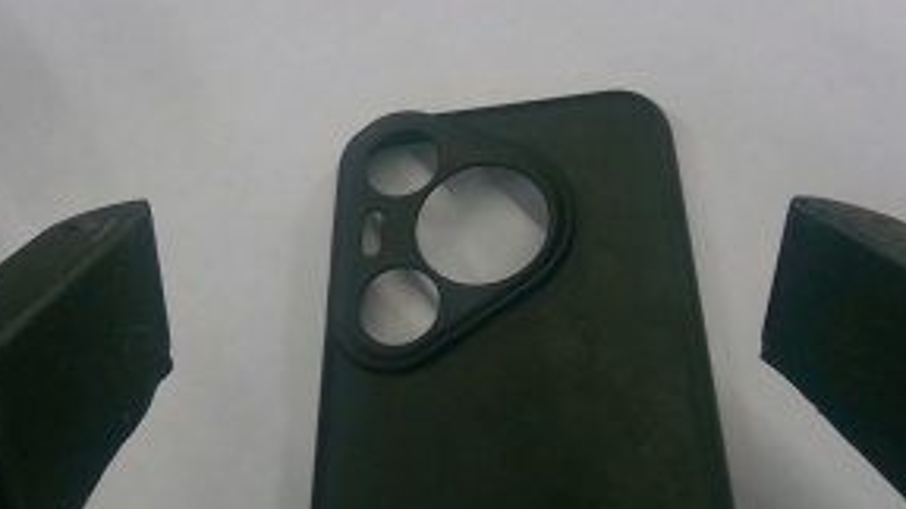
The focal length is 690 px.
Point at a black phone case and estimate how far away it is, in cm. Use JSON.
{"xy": [523, 501], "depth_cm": 12.2}
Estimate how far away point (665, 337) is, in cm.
12.9
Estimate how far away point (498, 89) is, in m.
0.18
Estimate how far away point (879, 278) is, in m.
0.07
